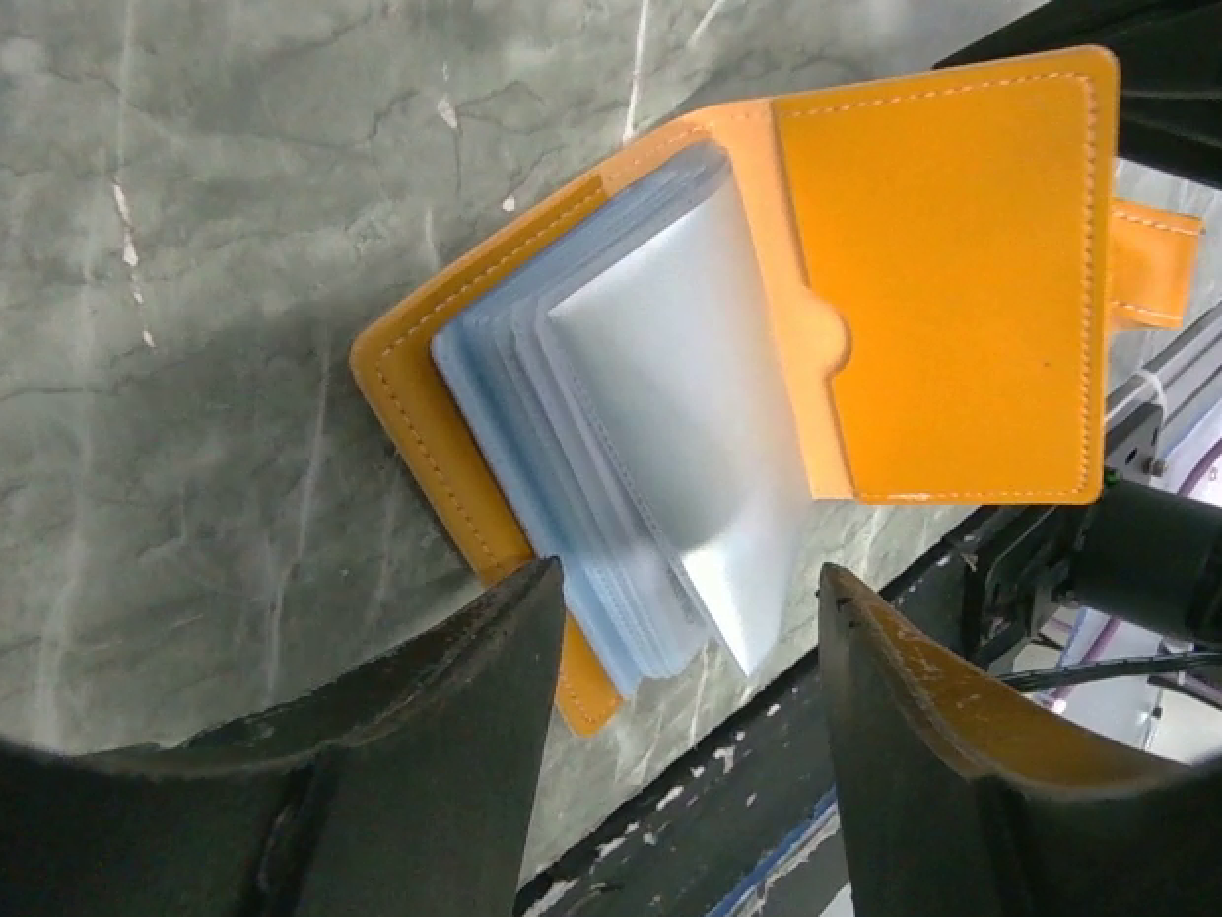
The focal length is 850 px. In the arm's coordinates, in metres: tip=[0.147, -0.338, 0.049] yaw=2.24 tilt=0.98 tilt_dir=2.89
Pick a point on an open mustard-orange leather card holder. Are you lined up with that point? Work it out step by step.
Open mustard-orange leather card holder: pixel (952, 257)
Spot straight below the gripper: (620, 550)
Gap right in the picture ≈ 0.061 m
Gap up in the picture ≈ 0.051 m
Picture right, in the arm's axes = (cos(yaw), sin(yaw)) = (cos(2.24), sin(2.24)) = (-0.620, 0.784)
Picture up, in the arm's axes = (-sin(yaw), cos(yaw)) = (-0.784, -0.620)
Move = gap right * picture right + gap up * picture up = 0.061 * (-0.620, 0.784) + 0.051 * (-0.784, -0.620) = (-0.078, 0.016) m
Target = tip + move = (0.147, -0.338) + (-0.078, 0.016) = (0.069, -0.322) m
Length of the move = sqrt((-0.078)^2 + 0.016^2) = 0.080 m
Lined up (within 0.02 m)? 0.080 >= 0.02, so no
